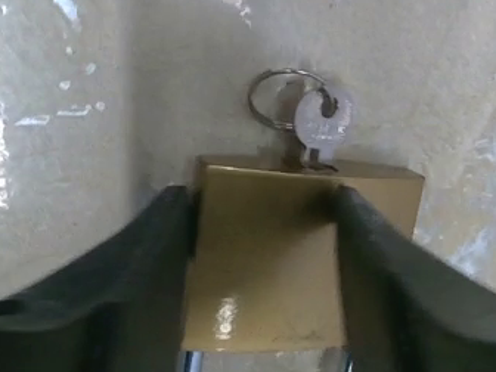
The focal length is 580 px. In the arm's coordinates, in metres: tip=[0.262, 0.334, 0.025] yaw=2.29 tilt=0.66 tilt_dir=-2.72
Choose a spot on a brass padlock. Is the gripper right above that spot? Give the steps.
Brass padlock: pixel (264, 256)
Where the gripper would land: (263, 199)
Gap right in the picture ≈ 0.000 m
Gap up in the picture ≈ -0.014 m
Picture right, in the arm's axes = (cos(yaw), sin(yaw)) = (cos(2.29), sin(2.29)) = (-0.659, 0.752)
Picture up, in the arm's axes = (-sin(yaw), cos(yaw)) = (-0.752, -0.659)
Move = gap right × picture right + gap up × picture up = 0.000 × (-0.659, 0.752) + (-0.014) × (-0.752, -0.659) = (0.011, 0.009) m
Goal = tip + move = (0.262, 0.334) + (0.011, 0.009) = (0.273, 0.343) m
Length of the move = √(0.011² + 0.009²) = 0.014 m
Lined up (within 0.02 m)? 0.014 < 0.02, so yes
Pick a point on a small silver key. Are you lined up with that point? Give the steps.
Small silver key: pixel (318, 121)
Where the gripper would land: (263, 199)
Gap right in the picture ≈ 0.019 m
Gap up in the picture ≈ 0.016 m
Picture right, in the arm's axes = (cos(yaw), sin(yaw)) = (cos(2.29), sin(2.29)) = (-0.659, 0.752)
Picture up, in the arm's axes = (-sin(yaw), cos(yaw)) = (-0.752, -0.659)
Move = gap right × picture right + gap up × picture up = 0.019 × (-0.659, 0.752) + 0.016 × (-0.752, -0.659) = (-0.025, 0.004) m
Goal = tip + move = (0.262, 0.334) + (-0.025, 0.004) = (0.237, 0.338) m
Length of the move = √((-0.025)² + 0.004²) = 0.025 m
Lined up (within 0.02 m)? 0.025 ≥ 0.02, so no
